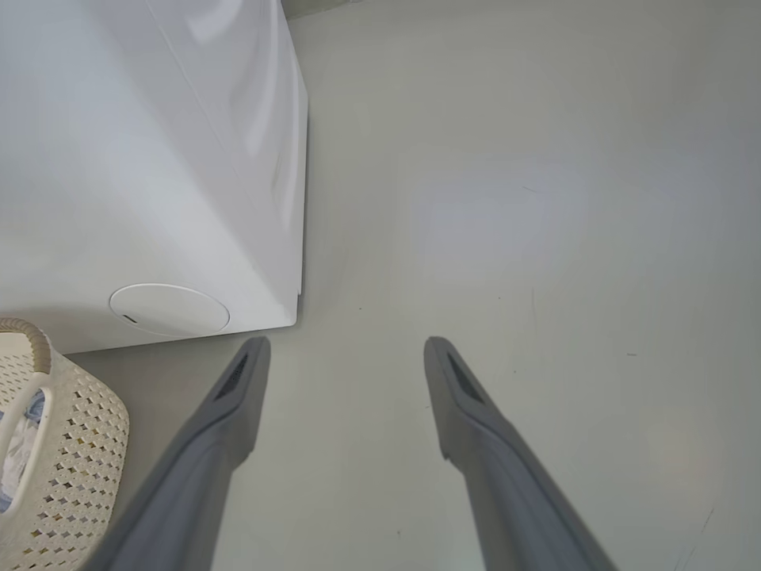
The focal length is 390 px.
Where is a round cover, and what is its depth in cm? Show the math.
Location: (168, 309)
Opposite edges: (110, 299), (228, 320)
Apparent span = sqrt((228 - 110)^2 + (320 - 299)^2) = 120 px
Physical span ≈ 10.6 cm
Distance from the camera = focal length * physical span / apparent span = 390 * 10.6 / 120 = 34.5 cm
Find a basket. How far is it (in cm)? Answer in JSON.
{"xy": [81, 428], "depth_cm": 32.4}
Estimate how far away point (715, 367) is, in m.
0.296
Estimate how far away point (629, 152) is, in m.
0.425
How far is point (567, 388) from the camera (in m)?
0.318
